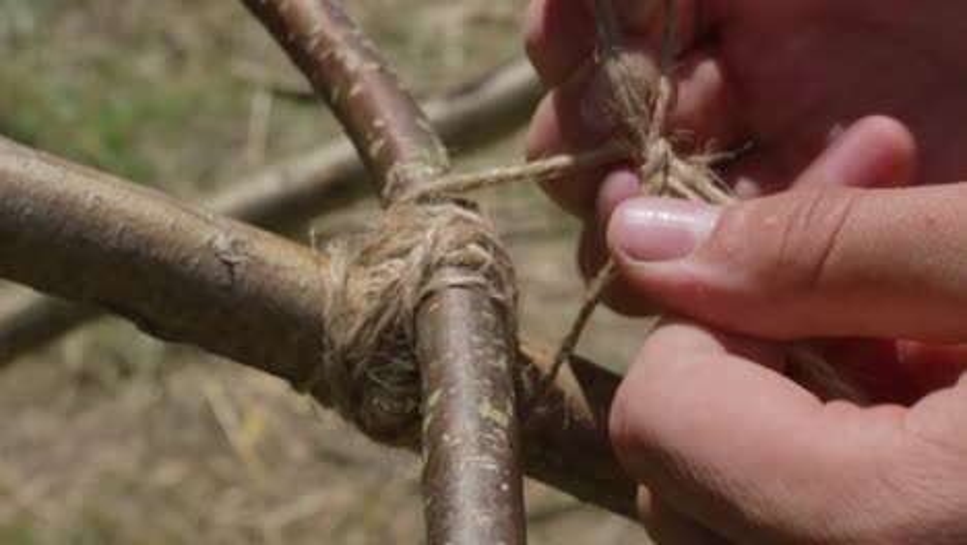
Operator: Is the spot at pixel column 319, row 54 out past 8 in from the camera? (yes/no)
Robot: yes
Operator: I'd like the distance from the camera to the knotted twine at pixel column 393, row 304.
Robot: Looks like 37.5 cm.
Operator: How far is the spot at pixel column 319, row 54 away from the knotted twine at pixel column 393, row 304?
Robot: That's roughly 5.4 cm.
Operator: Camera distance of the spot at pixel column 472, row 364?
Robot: It's roughly 36.1 cm from the lens.
